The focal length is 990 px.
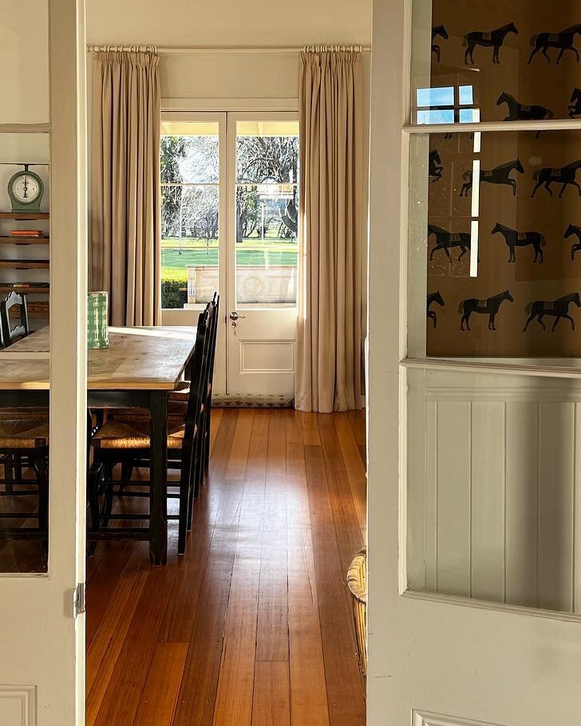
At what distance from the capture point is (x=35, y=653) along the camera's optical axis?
2.35 m

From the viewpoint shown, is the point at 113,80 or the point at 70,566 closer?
the point at 70,566

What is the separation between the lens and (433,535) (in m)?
2.25

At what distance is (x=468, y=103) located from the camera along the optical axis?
6.87ft

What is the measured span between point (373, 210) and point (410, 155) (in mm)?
141

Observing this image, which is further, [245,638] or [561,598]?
[245,638]

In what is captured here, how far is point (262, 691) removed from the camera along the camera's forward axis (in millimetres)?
3617

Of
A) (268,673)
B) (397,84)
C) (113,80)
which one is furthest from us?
(113,80)

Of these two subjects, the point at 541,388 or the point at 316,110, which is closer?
the point at 541,388

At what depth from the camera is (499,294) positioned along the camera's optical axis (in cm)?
216

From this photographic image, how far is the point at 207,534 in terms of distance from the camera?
204 inches

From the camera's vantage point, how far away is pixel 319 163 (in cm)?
758

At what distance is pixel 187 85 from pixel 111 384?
4.02 meters

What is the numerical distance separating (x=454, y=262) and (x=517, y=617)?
758 mm

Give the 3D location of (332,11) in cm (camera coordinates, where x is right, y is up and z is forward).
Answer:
(33, 273, 748)

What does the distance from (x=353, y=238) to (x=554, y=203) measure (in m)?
5.63

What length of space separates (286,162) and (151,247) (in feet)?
4.16

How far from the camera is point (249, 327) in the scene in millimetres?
7987

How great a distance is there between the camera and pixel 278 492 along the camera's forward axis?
590 centimetres

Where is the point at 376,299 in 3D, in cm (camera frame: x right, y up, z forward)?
(19, 14, 217)

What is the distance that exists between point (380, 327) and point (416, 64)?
575 millimetres

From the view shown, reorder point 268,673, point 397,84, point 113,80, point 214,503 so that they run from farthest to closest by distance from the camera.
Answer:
point 113,80
point 214,503
point 268,673
point 397,84

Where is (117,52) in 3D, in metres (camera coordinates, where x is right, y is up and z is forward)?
(-1.35, 2.42, 7.48)
